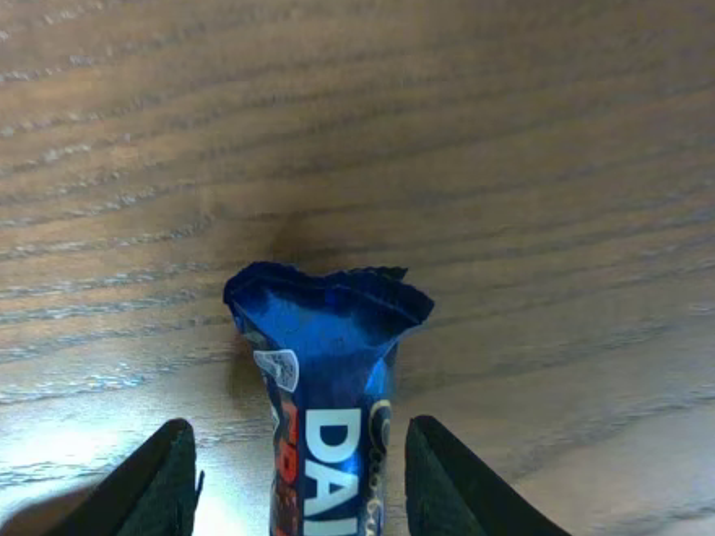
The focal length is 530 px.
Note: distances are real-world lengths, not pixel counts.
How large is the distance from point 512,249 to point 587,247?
0.02 metres

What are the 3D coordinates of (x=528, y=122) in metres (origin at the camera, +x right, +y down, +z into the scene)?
(0.037, -0.032, 0.120)

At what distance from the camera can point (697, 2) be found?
0.409 feet

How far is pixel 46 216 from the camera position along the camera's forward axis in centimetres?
10.4

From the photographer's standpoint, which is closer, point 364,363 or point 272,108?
point 364,363

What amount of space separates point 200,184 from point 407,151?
4.5cm

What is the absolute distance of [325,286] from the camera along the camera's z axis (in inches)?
3.49

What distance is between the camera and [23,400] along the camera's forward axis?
0.10 meters

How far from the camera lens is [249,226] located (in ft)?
0.36

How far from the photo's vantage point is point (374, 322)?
8.8 cm

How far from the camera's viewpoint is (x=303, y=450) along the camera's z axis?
0.273 feet

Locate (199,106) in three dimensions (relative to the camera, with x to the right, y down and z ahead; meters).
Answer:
(-0.034, -0.034, 0.108)

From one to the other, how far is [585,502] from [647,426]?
0.87 inches

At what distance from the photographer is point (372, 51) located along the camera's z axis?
114 millimetres

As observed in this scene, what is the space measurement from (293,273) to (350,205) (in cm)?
3.0

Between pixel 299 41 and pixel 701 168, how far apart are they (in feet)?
0.31

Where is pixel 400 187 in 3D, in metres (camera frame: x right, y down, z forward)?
(0.009, -0.017, 0.116)

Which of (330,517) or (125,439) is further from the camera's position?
(125,439)

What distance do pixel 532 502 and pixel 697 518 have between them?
0.04 m

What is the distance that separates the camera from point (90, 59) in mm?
104
